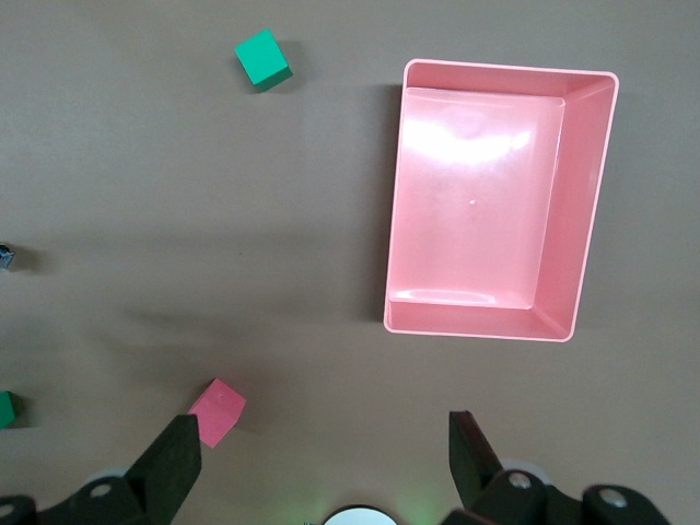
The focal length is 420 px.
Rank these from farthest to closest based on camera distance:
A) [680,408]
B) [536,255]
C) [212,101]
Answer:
[680,408] > [536,255] > [212,101]

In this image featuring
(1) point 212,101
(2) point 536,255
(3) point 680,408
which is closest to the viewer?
(1) point 212,101

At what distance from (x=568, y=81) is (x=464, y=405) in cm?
47.5

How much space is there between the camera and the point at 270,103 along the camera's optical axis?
566 millimetres

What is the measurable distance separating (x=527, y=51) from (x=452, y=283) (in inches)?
12.81

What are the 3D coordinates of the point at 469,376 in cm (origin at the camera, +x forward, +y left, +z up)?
(65.1, -18.1, -17.4)

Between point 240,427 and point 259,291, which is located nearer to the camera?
point 259,291

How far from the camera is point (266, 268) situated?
61.6 centimetres

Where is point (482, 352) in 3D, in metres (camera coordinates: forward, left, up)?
(0.642, -0.198, -0.135)

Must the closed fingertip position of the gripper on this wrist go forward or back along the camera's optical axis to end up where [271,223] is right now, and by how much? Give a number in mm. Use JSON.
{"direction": "forward", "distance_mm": 438}

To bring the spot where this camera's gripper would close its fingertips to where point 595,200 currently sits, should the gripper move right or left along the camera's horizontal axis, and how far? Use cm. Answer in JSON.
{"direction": "right", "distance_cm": 29.7}

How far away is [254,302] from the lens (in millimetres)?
628

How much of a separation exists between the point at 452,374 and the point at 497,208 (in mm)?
260

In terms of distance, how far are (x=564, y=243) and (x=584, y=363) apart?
21.8 cm

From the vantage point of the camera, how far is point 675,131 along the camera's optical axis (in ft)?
1.863

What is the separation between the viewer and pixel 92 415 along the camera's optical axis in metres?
0.673

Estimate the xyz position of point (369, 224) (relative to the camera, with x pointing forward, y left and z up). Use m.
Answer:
(0.601, -0.024, 0.056)

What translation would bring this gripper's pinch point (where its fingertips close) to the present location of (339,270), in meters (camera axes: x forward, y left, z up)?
(0.452, 0.008, 0.050)

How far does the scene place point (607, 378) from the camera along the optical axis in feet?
2.134

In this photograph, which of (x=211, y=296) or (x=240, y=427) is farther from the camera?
(x=240, y=427)

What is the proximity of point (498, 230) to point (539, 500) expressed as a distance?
54.0 centimetres

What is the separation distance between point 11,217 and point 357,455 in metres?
0.630

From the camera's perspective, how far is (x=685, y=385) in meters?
0.651

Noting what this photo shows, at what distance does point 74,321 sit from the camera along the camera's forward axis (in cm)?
63.7

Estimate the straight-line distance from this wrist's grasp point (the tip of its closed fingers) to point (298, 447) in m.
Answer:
0.576

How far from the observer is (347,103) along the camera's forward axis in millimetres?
565

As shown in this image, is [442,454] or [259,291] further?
[442,454]
